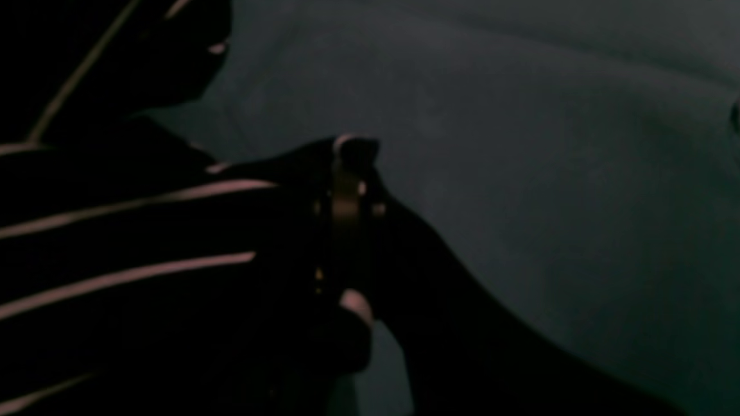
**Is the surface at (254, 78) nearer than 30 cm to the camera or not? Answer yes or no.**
Yes

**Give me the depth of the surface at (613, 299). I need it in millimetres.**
163 mm

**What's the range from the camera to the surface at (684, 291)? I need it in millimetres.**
169 mm

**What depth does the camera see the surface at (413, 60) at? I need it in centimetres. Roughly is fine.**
17 cm

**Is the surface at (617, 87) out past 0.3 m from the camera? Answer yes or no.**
No

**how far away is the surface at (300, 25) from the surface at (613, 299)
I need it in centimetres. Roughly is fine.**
19 cm

